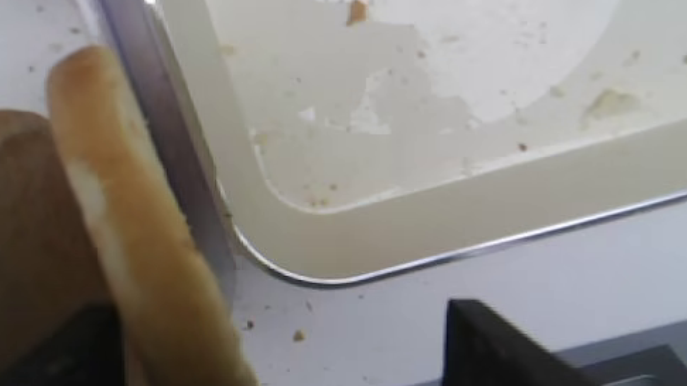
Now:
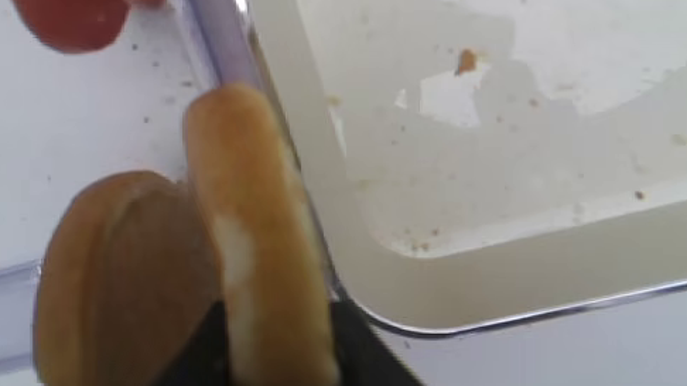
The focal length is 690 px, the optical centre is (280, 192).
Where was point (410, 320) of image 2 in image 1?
[311, 271]
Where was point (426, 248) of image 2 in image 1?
[324, 203]
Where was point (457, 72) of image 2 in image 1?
[348, 22]
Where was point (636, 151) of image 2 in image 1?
[518, 104]
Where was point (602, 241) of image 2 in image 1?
[489, 191]
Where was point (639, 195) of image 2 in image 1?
[522, 147]
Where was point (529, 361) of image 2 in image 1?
[425, 318]
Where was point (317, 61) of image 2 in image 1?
[210, 8]
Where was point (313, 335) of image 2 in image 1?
moved
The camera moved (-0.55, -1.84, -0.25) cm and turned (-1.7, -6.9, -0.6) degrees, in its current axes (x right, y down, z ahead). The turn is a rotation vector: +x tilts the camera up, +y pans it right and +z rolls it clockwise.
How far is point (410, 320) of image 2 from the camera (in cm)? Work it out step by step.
Same point in image 1: (311, 271)
Lens distortion: small
With the camera's turn undone = (311, 271) rotated by (1.7, 6.9, 0.6) degrees = (394, 252)
Shift in y = 252 − 320 = -68 px
Pixels from centre = 252 − 192 = 60 px
Depth = (focal length × move down − pixels from centre × move ahead) / shift = (690 × (-1.84) − 60 × (-0.25)) / (-68) = (-1269.6 − (-15)) / (-68) = -1254.6 / (-68) = 18.4 cm
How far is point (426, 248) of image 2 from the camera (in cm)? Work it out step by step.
Same point in image 1: (324, 203)
Lens distortion: small
With the camera's turn undone = (324, 203) rotated by (1.7, 6.9, 0.6) degrees = (408, 183)
Shift in y = 183 − 248 = -65 px
Pixels from centre = 183 − 192 = -9 px
Depth = (focal length × move down − pixels from centre × move ahead) / shift = (690 × (-1.84) − (-9) × (-0.25)) / (-65) = (-1269.6 − 2.25) / (-65) = -1271.85 / (-65) = 19.6 cm
